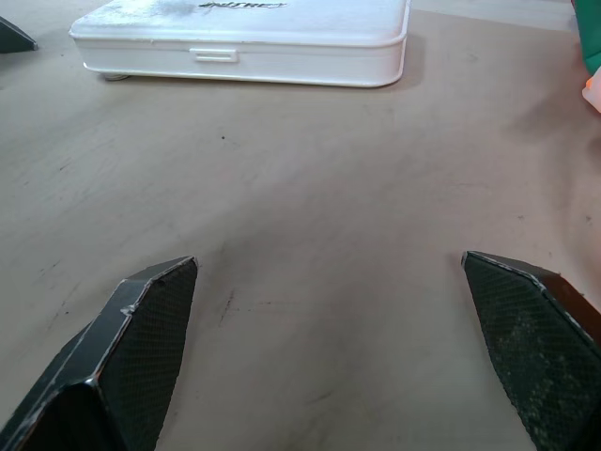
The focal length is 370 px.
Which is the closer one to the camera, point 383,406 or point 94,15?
point 383,406

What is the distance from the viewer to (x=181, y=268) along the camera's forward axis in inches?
3.50

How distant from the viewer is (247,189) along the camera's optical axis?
0.136m

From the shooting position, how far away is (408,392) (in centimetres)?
8.7

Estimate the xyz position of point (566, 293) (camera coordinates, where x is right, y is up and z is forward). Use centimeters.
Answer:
(5.1, -1.3, 6.8)

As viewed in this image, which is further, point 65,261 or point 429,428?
point 65,261

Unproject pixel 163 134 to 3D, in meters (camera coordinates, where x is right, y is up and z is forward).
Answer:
(-0.061, 0.042, 0.171)

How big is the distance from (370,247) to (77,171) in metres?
0.127

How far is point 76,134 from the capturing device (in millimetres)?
178

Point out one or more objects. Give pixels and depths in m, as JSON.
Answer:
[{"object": "white box", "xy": [246, 38], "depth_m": 0.177}]

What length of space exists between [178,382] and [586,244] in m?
0.123

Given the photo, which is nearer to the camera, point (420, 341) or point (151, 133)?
point (420, 341)

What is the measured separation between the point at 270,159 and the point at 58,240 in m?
0.084

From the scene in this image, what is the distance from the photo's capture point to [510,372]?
0.078 meters

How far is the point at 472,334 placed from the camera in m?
0.095

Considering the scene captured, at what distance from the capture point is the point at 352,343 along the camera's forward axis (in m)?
0.094

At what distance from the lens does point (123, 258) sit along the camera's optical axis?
0.117m
